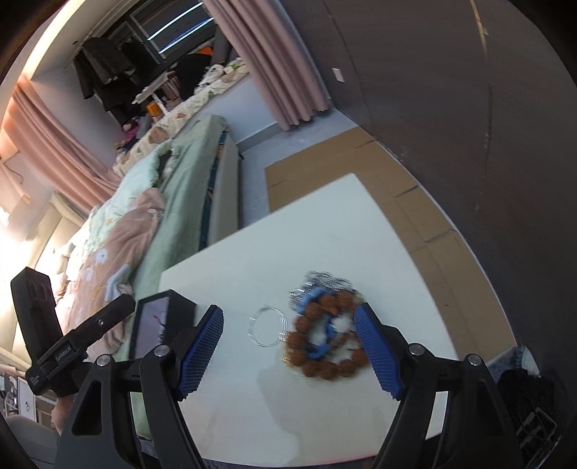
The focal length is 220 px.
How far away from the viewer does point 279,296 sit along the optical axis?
28.2 centimetres

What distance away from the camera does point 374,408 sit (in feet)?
0.520

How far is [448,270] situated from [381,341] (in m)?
0.683

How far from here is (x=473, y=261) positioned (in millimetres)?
538

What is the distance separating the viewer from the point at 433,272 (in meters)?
0.599

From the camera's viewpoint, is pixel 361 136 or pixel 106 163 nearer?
pixel 361 136

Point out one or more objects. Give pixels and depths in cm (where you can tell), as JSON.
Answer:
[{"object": "worktop", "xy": [325, 231], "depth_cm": 30.5}, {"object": "wire bangle", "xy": [267, 325]}, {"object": "brown bead bracelet", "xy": [326, 339]}]

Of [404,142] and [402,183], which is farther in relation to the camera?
[402,183]

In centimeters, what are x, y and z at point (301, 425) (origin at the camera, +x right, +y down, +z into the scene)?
(1.4, 18.6, 17.6)

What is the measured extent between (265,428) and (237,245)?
0.287m

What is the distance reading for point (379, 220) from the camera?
10.63 inches

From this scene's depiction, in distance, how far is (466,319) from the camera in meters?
0.469

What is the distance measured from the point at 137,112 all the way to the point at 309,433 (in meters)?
2.835

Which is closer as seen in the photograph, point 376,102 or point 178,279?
point 178,279

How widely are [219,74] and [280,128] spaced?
0.705m

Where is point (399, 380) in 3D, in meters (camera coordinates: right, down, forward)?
(0.040, 0.049, 0.063)

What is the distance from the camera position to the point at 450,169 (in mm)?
525

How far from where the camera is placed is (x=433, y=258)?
62.2cm
